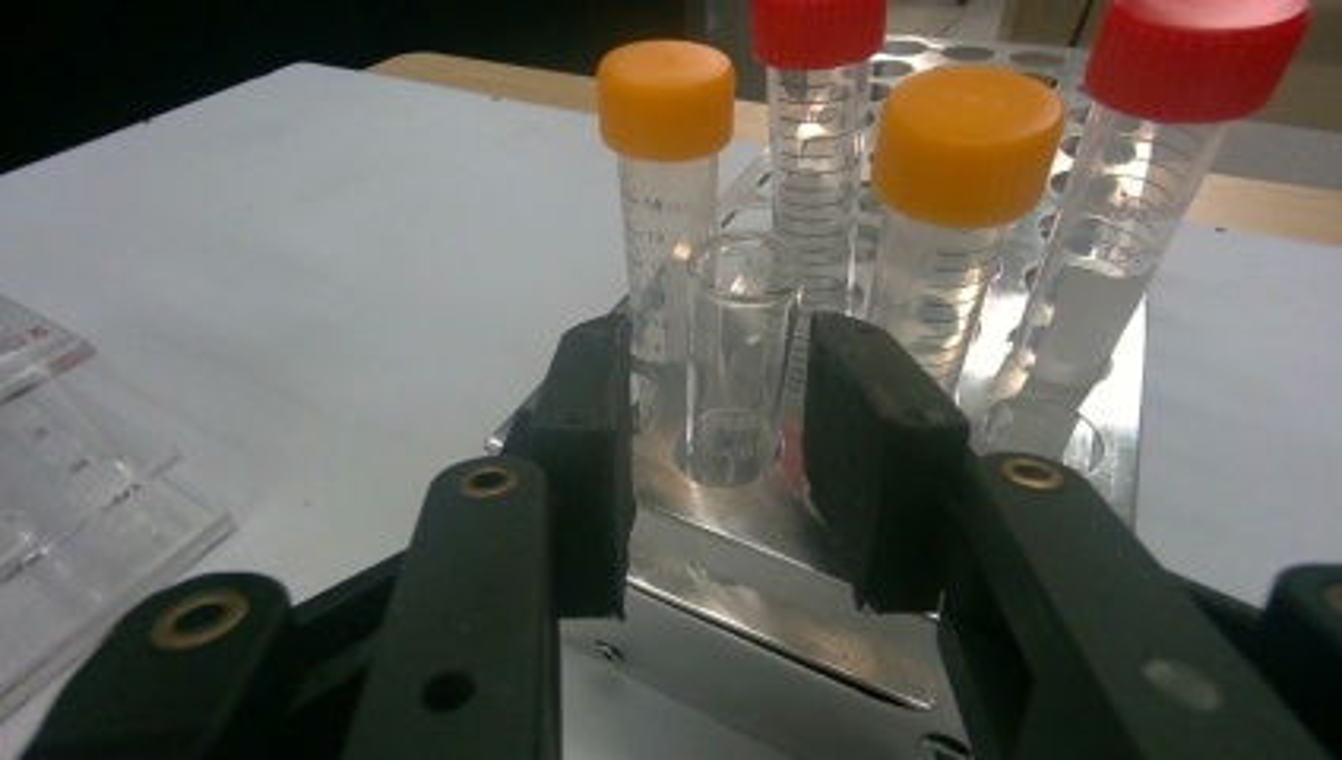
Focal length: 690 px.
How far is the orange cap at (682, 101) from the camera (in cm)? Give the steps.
Actual size ≈ 2.0 cm
Edges: (599, 101), (732, 101)
Size in the image = 732 − 599 = 133 px
Distance from the camera = focal length × actual size / size in the image = 690 × 2.0 / 133 = 10.4 cm
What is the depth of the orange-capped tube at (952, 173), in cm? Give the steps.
Actual size ≈ 3.4 cm
Edges: (883, 327), (999, 70)
Size in the image = √((999 − 883)² + (327 − 70)²) = 282 px
Distance from the camera = focal length × actual size / size in the image = 690 × 3.4 / 282 = 8.3 cm
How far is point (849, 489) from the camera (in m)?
0.085
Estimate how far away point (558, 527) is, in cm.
7.8
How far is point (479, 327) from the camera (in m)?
0.269
